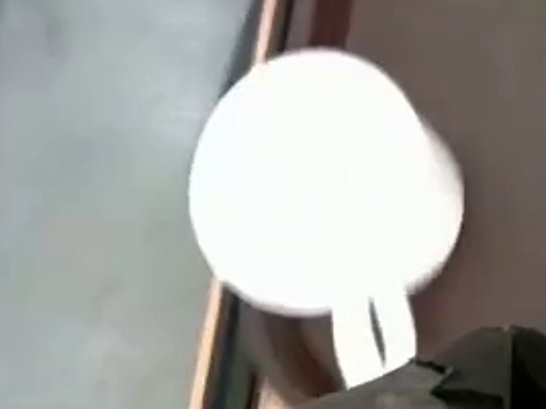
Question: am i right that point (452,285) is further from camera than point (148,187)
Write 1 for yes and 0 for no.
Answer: 0

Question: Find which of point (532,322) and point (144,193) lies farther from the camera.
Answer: Point (144,193)

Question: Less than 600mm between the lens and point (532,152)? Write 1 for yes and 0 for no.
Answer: 1

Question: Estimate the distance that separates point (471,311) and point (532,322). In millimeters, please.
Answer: 28mm

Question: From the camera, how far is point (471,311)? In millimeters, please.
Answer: 284mm

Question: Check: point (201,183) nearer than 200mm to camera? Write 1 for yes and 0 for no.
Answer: 0

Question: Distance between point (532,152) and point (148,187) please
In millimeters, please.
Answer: 1184mm

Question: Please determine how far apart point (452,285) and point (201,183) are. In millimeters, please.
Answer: 121mm

